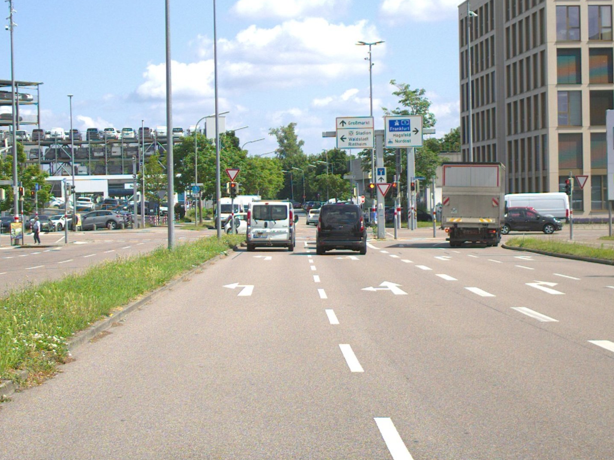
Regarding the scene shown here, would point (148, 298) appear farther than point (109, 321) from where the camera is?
Yes

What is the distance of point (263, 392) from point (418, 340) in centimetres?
533

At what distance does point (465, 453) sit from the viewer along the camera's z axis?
30.5 feet

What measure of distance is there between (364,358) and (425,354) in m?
0.82

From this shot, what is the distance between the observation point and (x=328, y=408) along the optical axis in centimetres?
1137

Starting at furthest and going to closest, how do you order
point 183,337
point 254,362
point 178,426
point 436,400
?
point 183,337, point 254,362, point 436,400, point 178,426

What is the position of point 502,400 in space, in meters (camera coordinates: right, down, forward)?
(1.58, 1.38, 11.97)

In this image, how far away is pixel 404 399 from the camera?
1194cm

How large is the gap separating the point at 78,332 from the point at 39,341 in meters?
2.27

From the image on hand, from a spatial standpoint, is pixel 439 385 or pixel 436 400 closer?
pixel 436 400

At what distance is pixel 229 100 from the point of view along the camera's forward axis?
65.6 m

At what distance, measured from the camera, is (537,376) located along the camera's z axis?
1369 cm

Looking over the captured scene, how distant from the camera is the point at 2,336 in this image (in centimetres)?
1483

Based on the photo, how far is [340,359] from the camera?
1516 centimetres

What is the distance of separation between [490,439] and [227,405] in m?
2.46

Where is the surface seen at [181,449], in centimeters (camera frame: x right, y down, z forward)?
(-81, 141, 946)

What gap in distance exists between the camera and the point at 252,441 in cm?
983

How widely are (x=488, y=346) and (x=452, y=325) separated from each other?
2.80m

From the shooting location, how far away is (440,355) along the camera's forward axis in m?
15.7

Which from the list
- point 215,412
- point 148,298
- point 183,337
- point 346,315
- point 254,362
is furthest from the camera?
point 148,298

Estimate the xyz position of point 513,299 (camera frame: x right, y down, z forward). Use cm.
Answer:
(355, 118, 2539)

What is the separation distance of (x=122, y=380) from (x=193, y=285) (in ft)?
57.1

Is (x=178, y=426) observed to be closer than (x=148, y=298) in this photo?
Yes
